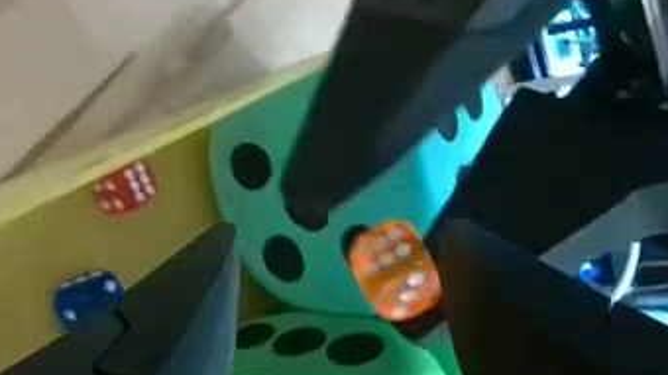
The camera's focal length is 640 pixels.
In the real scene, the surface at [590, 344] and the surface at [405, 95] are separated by 4.6 centimetres, point to point.
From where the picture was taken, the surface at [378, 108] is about 10.1 centimetres away.
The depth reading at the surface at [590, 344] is 6.9 centimetres.
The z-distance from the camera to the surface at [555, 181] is 14.2 centimetres.
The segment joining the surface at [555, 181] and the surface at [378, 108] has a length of 5.9 centimetres.
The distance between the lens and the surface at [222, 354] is 9.2 centimetres.
